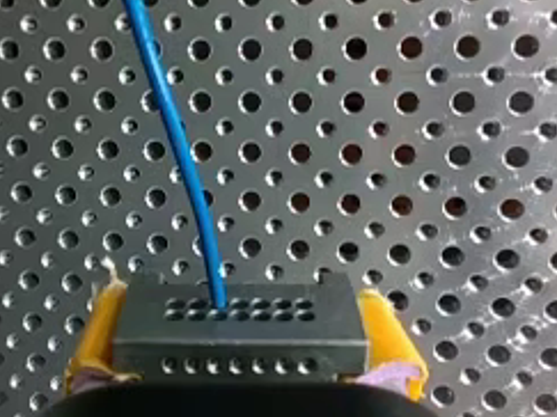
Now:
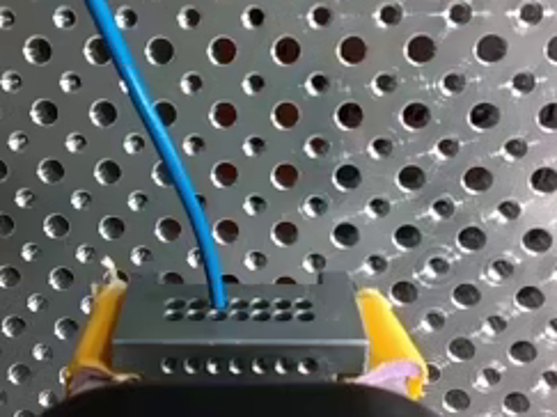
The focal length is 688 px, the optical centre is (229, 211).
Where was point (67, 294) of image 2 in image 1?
hidden
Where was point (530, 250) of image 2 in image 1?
[556, 270]
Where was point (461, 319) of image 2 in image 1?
[498, 329]
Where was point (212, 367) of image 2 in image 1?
moved
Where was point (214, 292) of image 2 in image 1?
on the gripper
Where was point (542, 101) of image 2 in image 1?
out of view
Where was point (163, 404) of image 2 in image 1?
on the gripper
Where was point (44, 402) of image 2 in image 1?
out of view
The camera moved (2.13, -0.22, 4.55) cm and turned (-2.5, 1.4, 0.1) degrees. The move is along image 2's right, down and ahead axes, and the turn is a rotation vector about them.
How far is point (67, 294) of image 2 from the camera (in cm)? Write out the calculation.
In image 1: hidden, so can't triangulate
Depth by eye ≈ 25.1 cm
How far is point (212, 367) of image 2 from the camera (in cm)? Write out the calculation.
In image 1: it moved, so can't triangulate
Depth by eye ≈ 11.1 cm
